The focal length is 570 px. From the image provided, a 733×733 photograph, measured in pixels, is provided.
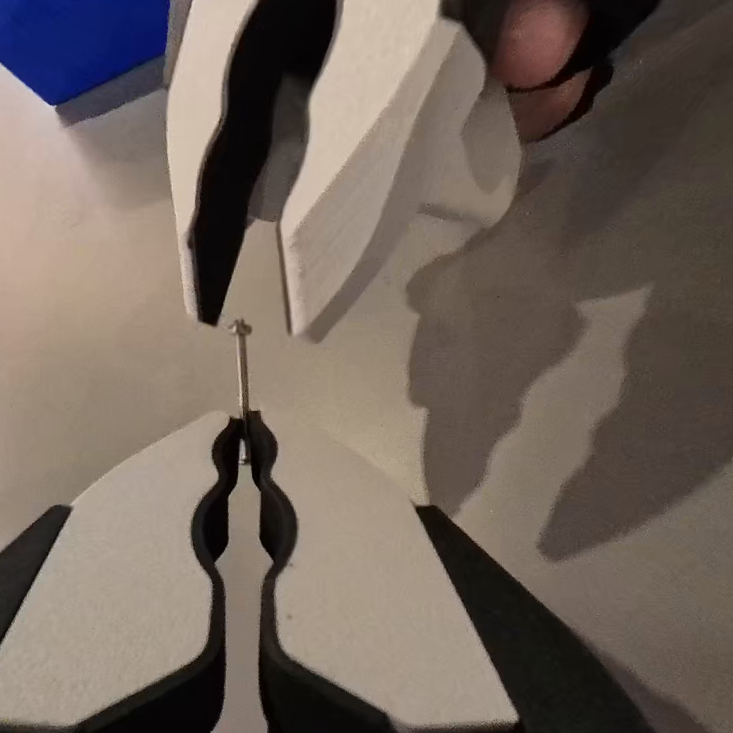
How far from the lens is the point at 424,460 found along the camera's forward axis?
0.203 meters

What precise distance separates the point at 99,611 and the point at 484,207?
11.7cm

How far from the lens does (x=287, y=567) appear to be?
7.9cm

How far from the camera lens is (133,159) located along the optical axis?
1.141ft

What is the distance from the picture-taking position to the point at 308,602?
0.241 ft

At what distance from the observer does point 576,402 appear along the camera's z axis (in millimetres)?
196

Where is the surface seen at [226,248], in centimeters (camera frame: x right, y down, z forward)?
(-3.4, -2.7, 13.7)

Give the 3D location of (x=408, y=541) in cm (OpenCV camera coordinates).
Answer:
(0.6, 2.8, 8.8)

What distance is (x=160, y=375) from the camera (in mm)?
263

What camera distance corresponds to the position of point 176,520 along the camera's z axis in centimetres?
8.4

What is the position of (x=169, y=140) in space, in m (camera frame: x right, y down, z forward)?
(-0.048, -0.053, 0.140)

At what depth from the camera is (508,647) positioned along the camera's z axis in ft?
0.236

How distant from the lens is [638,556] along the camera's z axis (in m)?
0.171
